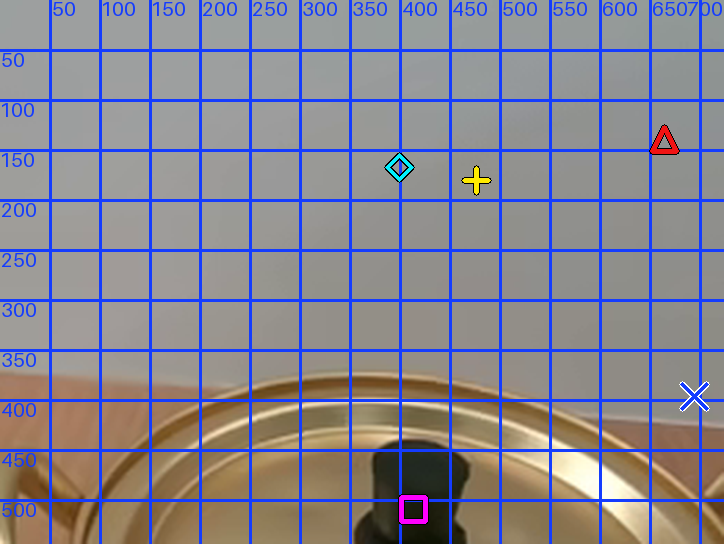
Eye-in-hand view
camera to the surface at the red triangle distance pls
Around 0.408 m.
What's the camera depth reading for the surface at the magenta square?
The surface at the magenta square sits about 0.241 m away.
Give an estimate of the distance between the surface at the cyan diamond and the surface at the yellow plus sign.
About 0.030 m apart.
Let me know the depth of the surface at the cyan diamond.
That's 0.409 m.
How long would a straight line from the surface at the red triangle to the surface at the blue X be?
They're about 0.115 m apart.
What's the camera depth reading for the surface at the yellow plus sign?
Close to 0.413 m.
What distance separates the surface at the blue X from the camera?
Approximately 0.457 m.
